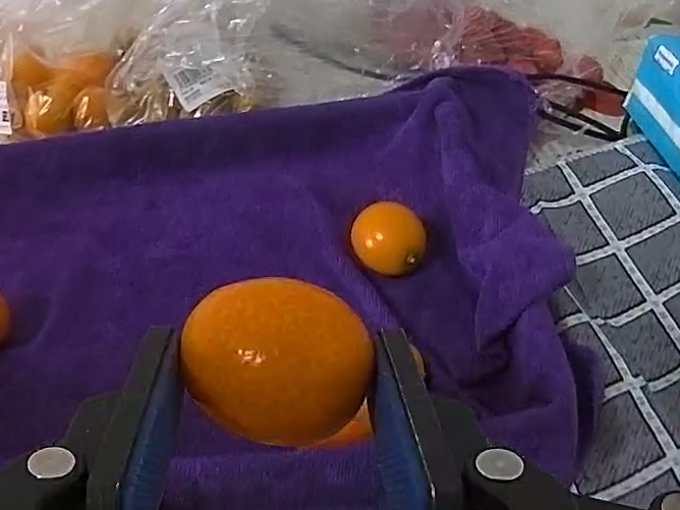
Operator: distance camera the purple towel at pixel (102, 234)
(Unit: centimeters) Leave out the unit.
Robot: 32.6
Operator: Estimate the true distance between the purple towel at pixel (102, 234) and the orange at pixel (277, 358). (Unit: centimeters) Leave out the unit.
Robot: 24.4
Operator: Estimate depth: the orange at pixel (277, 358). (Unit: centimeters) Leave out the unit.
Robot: 10.1
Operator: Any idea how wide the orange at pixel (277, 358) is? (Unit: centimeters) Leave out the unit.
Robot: 3.4
